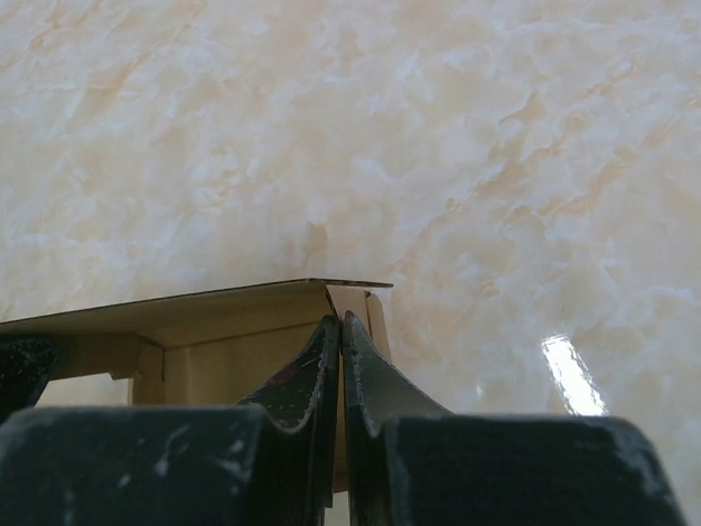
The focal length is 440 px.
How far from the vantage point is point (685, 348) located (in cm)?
19.7

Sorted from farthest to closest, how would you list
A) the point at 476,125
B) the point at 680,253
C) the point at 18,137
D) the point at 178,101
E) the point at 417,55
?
the point at 18,137
the point at 178,101
the point at 417,55
the point at 476,125
the point at 680,253

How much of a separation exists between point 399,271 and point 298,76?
0.15m

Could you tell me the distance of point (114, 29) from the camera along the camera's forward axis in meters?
0.34

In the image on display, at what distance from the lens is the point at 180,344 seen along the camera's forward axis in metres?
0.25

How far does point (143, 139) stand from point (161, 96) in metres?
0.03

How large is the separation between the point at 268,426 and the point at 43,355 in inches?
6.73

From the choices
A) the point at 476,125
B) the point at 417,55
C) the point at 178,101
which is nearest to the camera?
the point at 476,125

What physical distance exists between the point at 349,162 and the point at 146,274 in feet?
0.47

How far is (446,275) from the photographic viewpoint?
230mm

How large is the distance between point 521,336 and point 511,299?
0.02 meters

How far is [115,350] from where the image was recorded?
0.662 ft

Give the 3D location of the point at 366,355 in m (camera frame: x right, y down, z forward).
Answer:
(0.004, 0.022, 0.106)

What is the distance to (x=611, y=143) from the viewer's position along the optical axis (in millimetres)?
231

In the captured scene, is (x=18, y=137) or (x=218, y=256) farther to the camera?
(x=18, y=137)

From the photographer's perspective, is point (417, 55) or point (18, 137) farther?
point (18, 137)

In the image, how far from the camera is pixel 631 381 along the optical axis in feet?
0.65

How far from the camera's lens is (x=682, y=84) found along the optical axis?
0.23 m

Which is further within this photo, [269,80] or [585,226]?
[269,80]

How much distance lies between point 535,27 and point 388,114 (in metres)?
0.10

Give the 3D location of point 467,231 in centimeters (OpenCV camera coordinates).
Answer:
(6.3, -1.7, 23.4)

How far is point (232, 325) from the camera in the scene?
0.23 m

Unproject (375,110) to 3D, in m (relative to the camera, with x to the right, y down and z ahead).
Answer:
(0.015, -0.093, 0.267)
